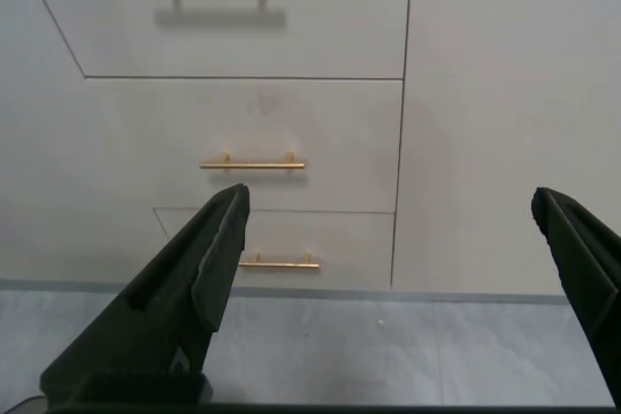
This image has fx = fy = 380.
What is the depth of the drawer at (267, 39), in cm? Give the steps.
True span ≈ 40.5 cm
Endpoints: (67, 39), (404, 39)
Span in the image = 404 - 67 = 337 px
Distance = focal length · true span / span in the image = 380 · 40.5 / 337 = 45.7 cm
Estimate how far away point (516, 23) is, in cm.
42.6
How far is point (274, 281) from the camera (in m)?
0.822
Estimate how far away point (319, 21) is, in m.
0.429
